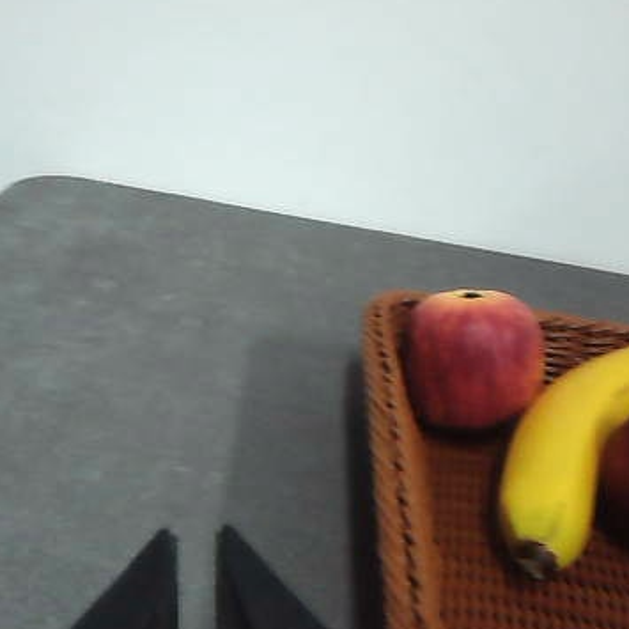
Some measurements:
Q: If you scatter-plot the objects' pixel coordinates on matplotlib's default y-up axes without inverting them, which of the yellow banana or the dark red apple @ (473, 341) is plotted lower?
[A] the dark red apple
[B] the yellow banana
A: A
Q: Turn the image a quarter turn anticlockwise: which of the yellow banana or the dark red apple is then nearer the left-hand edge?
[A] the dark red apple
[B] the yellow banana
A: A
Q: If you cut the picture in two and binned the half with the dark red apple, which half, left or right, did you bin?
[A] right
[B] left
A: A
